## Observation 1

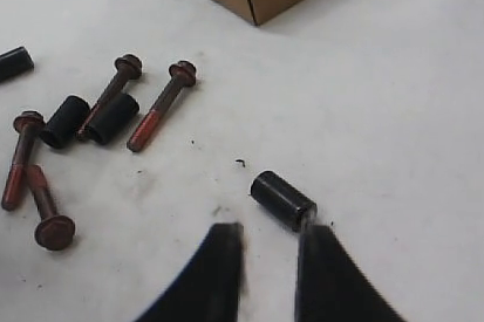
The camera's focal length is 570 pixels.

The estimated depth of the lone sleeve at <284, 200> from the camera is 28 cm.
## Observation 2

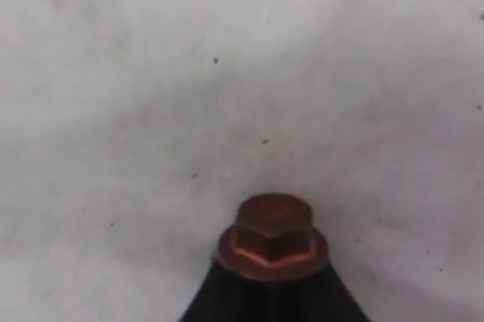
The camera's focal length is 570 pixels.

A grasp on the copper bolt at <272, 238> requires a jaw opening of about 2 cm.
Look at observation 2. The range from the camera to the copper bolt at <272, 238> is 11 cm.
